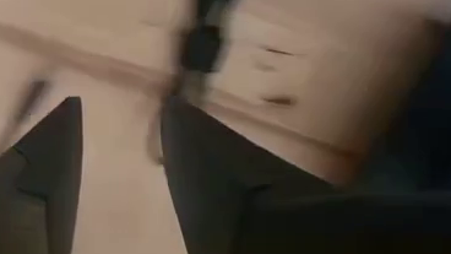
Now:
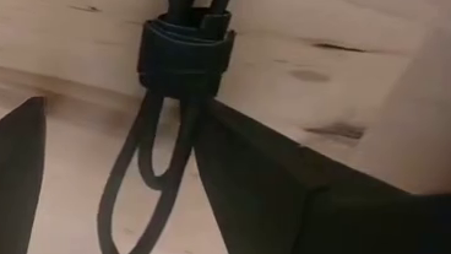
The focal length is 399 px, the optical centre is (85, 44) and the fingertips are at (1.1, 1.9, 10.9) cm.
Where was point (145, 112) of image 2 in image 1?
[179, 83]
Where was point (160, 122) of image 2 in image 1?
[183, 90]
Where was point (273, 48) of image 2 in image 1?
[245, 50]
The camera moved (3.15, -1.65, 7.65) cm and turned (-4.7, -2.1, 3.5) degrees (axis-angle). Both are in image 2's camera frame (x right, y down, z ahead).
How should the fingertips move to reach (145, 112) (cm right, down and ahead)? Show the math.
In image 1: (179, 83)
Lens distortion: small
With the camera's turn undone = (179, 83) rotated by (4.7, 2.1, -3.5) degrees = (195, 44)
Shift in y = 44 - 112 = -68 px
Pixels from centre = 44 - 44 = 0 px
Depth = (focal length × move down - pixels from centre × move ahead) / shift = (399 × (-1.65) - 0 × 7.65) / (-68) = (-658.35 - 0) / (-68) = -658.35 / (-68) = 9.7 cm
Right of the camera = (x - centre x) × depth / focal length = (145 - 85) × 9.7 / 399 = 1.5 cm
Down from the camera = (y - centre y) × depth / focal length = (112 - 44) × 9.7 / 399 = 1.7 cm
From the fingertips = (right, down, depth) - fingertips = (1.5, 1.7, 9.7) - (1.1, 1.9, 10.9) = (0.4, -0.2, -1.2) cm
Between the fingers? yes
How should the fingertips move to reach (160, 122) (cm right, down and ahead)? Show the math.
In image 1: (183, 90)
Lens distortion: small
With the camera's turn undone = (183, 90) rotated by (4.7, 2.1, -3.5) degrees = (200, 51)
Shift in y = 51 - 122 = -71 px
Pixels from centre = 51 - 44 = 7 px
Depth = (focal length × move down - pixels from centre × move ahead) / shift = (399 × (-1.65) - 7 × 7.65) / (-71) = (-658.35 - 53.55) / (-71) = -711.9 / (-71) = 10.0 cm
Right of the camera = (x - centre x) × depth / focal length = (160 - 85) × 10.0 / 399 = 1.9 cm
Down from the camera = (y - centre y) × depth / focal length = (122 - 44) × 10.0 / 399 = 2.0 cm
From the fingertips = (right, down, depth) - fingertips = (1.9, 2.0, 10.0) - (1.1, 1.9, 10.9) = (0.8, 0.1, -0.9) cm
Between the fingers? yes
